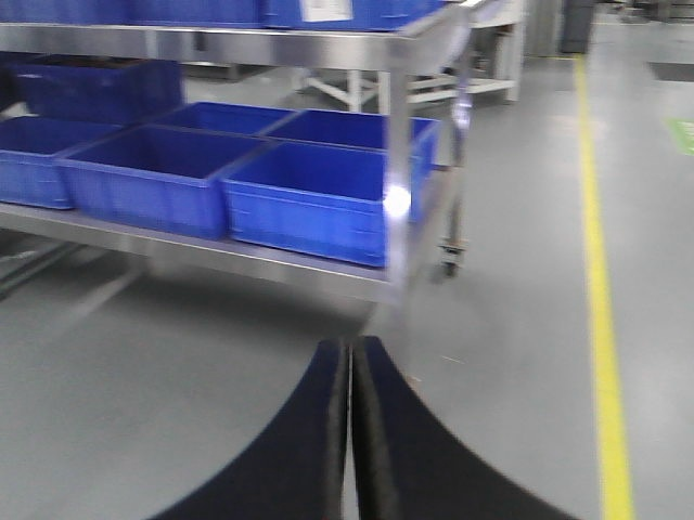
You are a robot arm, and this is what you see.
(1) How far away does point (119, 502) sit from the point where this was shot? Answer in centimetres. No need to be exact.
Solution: 113 cm
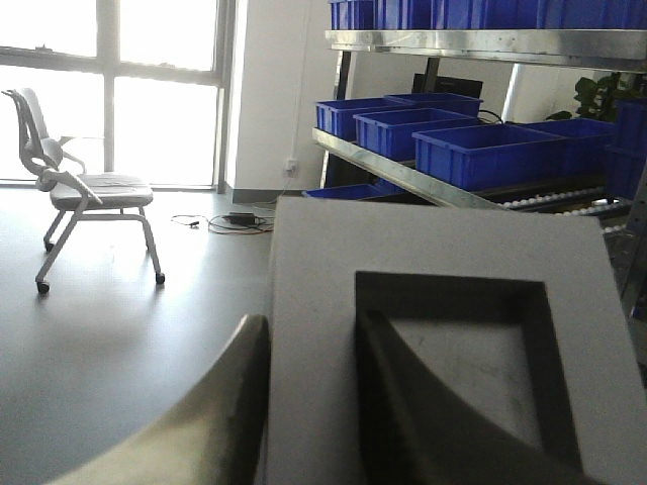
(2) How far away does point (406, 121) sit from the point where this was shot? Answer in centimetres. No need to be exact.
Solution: 244 cm
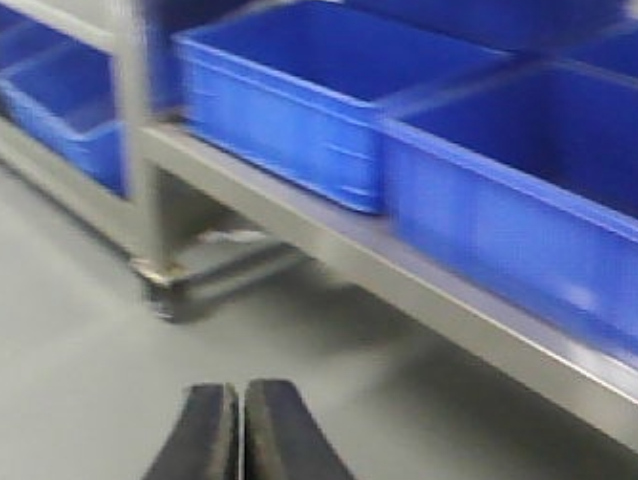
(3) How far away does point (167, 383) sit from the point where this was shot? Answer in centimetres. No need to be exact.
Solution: 160 cm
